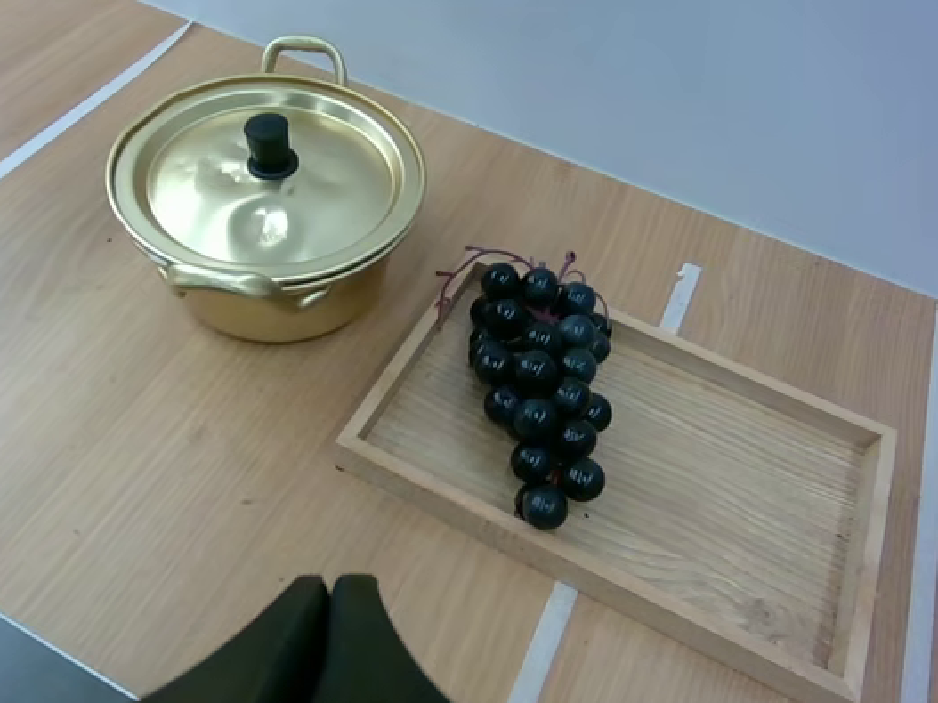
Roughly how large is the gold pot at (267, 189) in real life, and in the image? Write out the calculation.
Physical span ≈ 16.8 cm
Edge pixels: (192, 87), (368, 307)
Span in the image = √((368 − 192)² + (307 − 87)²) = 282 px
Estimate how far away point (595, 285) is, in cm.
44.6
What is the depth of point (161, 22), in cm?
57.1
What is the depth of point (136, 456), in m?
0.36
